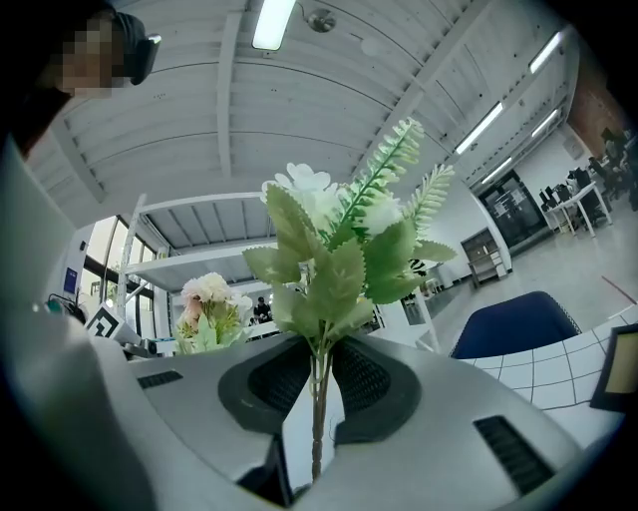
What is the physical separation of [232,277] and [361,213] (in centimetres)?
129.6

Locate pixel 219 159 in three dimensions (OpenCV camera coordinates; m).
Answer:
(-1.248, -1.178, 1.433)

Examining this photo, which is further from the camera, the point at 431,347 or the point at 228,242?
the point at 228,242

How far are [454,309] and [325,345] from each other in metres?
3.749

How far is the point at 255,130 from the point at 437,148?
3129mm

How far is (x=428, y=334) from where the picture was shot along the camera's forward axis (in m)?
1.038

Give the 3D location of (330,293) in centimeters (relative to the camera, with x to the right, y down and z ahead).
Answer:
(0.4, 2.0, 7.9)

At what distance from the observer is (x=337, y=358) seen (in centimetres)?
8.8

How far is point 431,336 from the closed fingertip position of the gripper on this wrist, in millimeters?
1435

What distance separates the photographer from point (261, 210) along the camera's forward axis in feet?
3.764

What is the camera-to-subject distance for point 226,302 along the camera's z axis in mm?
199

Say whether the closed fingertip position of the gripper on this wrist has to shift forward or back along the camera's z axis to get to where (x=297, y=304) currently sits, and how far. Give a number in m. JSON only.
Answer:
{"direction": "back", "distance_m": 0.019}

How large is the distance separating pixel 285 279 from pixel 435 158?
385.4 cm

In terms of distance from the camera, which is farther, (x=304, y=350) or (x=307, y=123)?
(x=307, y=123)

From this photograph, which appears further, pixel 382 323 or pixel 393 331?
pixel 382 323

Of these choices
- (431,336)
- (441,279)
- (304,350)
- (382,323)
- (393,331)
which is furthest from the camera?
(441,279)

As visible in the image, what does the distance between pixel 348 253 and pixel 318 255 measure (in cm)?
1.5

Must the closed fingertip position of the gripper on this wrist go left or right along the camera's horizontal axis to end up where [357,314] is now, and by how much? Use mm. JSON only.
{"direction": "right", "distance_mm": 27}

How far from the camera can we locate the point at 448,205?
3.313 meters

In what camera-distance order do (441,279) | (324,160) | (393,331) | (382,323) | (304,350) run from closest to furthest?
(304,350) < (393,331) < (382,323) < (324,160) < (441,279)

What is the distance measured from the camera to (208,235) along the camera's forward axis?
3.779 feet

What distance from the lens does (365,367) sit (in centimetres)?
6.3

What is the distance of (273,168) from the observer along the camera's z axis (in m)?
1.842

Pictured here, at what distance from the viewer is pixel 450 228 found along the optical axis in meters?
3.427

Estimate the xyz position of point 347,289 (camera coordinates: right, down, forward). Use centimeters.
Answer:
(1.3, 1.8, 7.7)

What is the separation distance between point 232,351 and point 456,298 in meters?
4.284

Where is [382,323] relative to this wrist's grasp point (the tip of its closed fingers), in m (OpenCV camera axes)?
(0.690, 0.721, 1.457)
